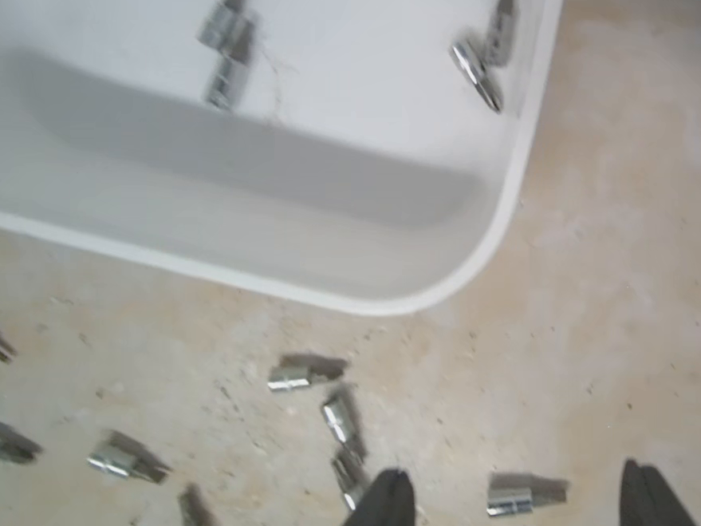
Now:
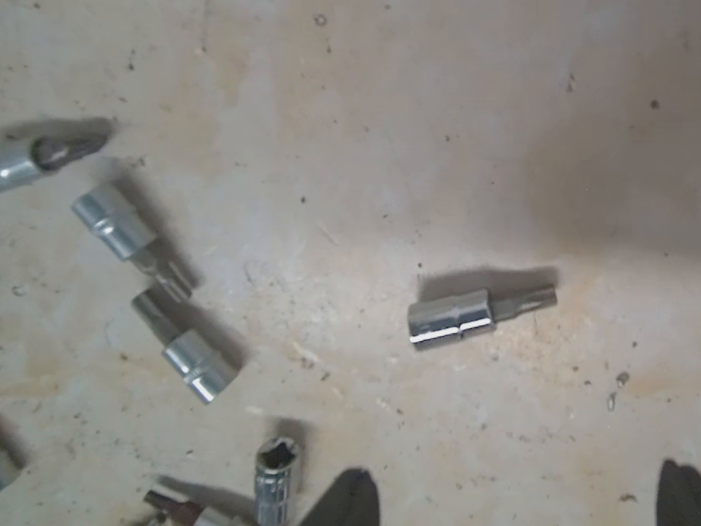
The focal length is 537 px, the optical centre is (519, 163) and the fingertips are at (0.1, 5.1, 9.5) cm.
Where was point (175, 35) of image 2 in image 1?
[395, 327]
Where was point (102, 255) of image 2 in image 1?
[320, 433]
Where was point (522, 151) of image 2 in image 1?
[561, 417]
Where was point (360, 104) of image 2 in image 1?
[483, 378]
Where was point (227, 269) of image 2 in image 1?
[386, 451]
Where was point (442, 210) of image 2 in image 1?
[513, 440]
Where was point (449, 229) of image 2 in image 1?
[515, 450]
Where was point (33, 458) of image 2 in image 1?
out of view
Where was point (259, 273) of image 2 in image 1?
[404, 456]
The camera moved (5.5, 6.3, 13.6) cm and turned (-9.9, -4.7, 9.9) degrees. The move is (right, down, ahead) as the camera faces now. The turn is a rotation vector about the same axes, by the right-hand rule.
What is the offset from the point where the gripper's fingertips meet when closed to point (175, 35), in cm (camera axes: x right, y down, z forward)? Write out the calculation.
Match in image 1: (395, 327)
Lens distortion: small
Without the rotation = (395, 327) rotated by (9.9, 4.7, -9.9) degrees = (465, 243)
Shift in x = 465 - 175 = 290 px
Pixels from centre = 465 - 519 = -54 px
Depth = (focal length × move right - pixels from centre × move ahead) / shift = (537 × 5.5 - (-54) × 13.6) / 290 = (2953.5 - (-734.4)) / 290 = 3687.9 / 290 = 12.7 cm
Right of the camera ≈ -8.2 cm
Down from the camera ≈ -2.8 cm
From the fingertips = (right, down, depth) - fingertips = (-8.2, -2.8, 12.7) - (0.1, 5.1, 9.5) = (-8.3, -7.9, 3.2) cm
Between the fingers? no
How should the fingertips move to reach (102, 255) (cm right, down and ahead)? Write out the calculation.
Match in image 1: (320, 433)
Lens distortion: small
Without the rotation = (320, 433) rotated by (9.9, 4.7, -9.9) degrees = (417, 344)
Shift in x = 417 - 102 = 315 px
Pixels from centre = 417 - 519 = -102 px
Depth = (focal length × move right - pixels from centre × move ahead) / shift = (537 × 5.5 - (-102) × 13.6) / 315 = (2953.5 - (-1387.2)) / 315 = 4340.7 / 315 = 13.8 cm
Right of the camera ≈ -10.7 cm
Down from the camera ≈ 2.2 cm
From the fingertips = (right, down, depth) - fingertips = (-10.7, 2.2, 13.8) - (0.1, 5.1, 9.5) = (-10.8, -2.9, 4.3) cm
Between the fingers? no
